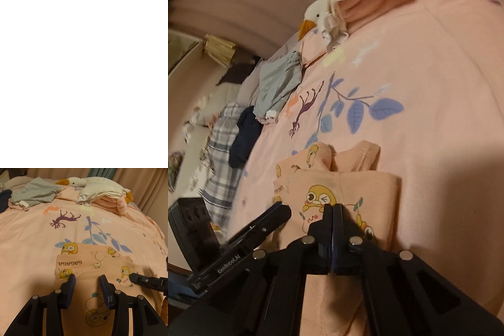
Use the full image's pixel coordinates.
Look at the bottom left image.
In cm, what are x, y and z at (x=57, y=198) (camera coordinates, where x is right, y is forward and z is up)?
(-15.5, 35.7, 30.8)

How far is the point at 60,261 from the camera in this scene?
11.4cm

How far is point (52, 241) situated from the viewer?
15.4 centimetres

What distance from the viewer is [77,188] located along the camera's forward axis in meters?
0.380

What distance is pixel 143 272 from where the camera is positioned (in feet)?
0.542

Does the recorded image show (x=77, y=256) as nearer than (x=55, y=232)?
Yes

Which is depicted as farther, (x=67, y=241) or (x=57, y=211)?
(x=57, y=211)

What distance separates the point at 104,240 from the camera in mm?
199

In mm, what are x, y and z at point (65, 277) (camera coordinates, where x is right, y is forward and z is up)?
(-25, 103, -35)

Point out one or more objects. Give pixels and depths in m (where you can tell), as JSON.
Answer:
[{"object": "plush goose", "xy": [88, 182]}, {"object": "pink bedspread", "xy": [23, 245], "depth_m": 0.127}]

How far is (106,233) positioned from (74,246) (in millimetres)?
135

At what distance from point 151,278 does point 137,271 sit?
0.042 metres

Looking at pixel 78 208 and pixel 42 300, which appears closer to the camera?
pixel 42 300

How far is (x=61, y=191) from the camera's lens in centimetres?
34.2

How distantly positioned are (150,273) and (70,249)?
0.787 ft

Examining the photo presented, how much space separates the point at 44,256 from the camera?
0.419 ft

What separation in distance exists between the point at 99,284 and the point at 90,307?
0.034m

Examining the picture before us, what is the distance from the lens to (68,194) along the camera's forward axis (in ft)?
1.152
